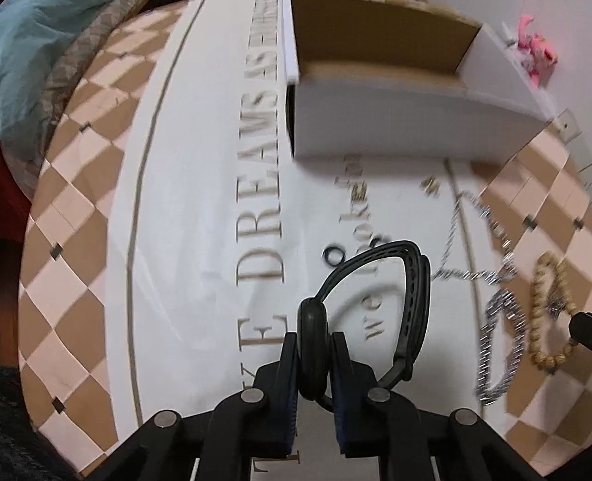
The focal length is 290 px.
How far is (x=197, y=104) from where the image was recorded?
0.201 meters

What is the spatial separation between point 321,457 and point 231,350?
83 mm

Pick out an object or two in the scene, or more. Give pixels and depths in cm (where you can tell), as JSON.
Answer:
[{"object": "thin silver necklace", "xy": [471, 248]}, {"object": "black watch", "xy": [383, 294], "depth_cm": 15.7}, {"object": "open white cardboard box", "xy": [383, 90], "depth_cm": 12.4}, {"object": "small black ring", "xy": [336, 257]}]

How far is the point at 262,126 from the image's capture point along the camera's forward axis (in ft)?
0.632

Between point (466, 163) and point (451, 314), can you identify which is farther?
point (466, 163)

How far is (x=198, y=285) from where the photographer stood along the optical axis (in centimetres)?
15.8

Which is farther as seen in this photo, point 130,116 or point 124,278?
point 130,116

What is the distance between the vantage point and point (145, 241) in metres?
0.167

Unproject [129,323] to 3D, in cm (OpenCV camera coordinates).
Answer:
(-10.5, 4.9, 15.1)

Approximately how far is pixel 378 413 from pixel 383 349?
9.1cm

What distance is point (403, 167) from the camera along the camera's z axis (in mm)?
183

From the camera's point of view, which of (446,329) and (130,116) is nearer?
(446,329)

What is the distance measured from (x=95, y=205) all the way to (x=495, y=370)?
309 mm

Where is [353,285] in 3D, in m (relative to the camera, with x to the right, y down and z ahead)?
(0.033, 0.026, 0.158)

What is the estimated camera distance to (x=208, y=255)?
0.538 feet

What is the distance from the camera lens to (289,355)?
0.317 feet

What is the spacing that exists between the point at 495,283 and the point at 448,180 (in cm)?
8.1

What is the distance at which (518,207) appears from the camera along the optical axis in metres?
0.177
